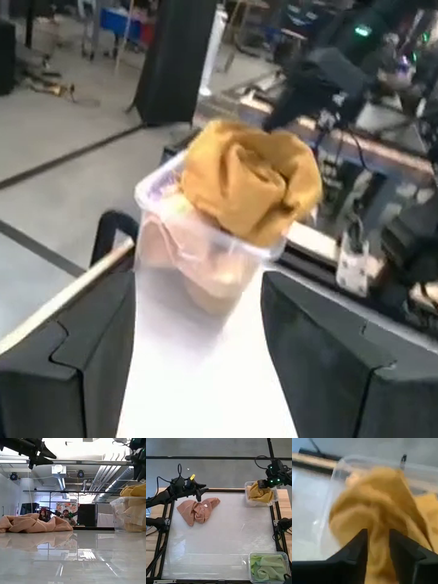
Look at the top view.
To bring the tool in line with the mustard bin at pixel (250, 182), nudge it right.
Depth-wise, along the approach, the mustard bin at pixel (250, 182) lies in front of the fingers by 34.0 cm.
